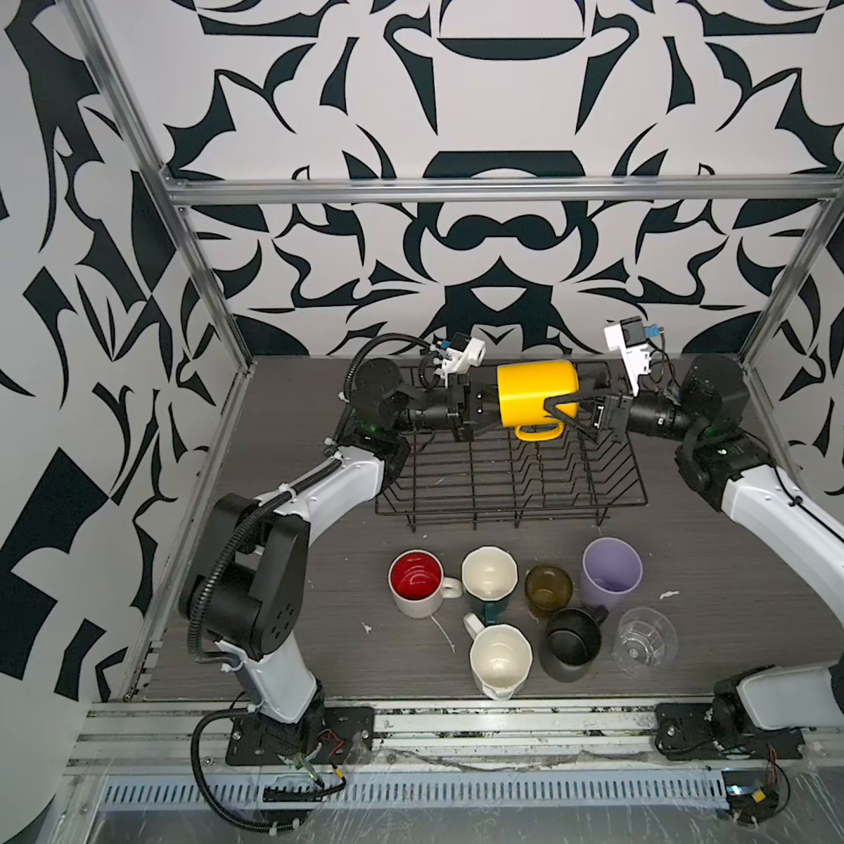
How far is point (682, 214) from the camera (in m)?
1.018
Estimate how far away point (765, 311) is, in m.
1.173
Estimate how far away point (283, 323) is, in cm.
120.5
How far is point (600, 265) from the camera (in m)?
1.104
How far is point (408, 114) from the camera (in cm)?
86.7
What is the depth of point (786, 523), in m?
0.520
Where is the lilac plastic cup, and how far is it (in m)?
(611, 565), 0.814 m
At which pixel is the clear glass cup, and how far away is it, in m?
(646, 640), 0.832 m
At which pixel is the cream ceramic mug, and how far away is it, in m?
(501, 655), 0.811 m
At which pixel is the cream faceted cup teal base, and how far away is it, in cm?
(490, 577), 87.8 cm
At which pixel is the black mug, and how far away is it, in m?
(568, 648), 0.829 m
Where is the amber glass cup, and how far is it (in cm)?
(548, 590), 87.6 cm
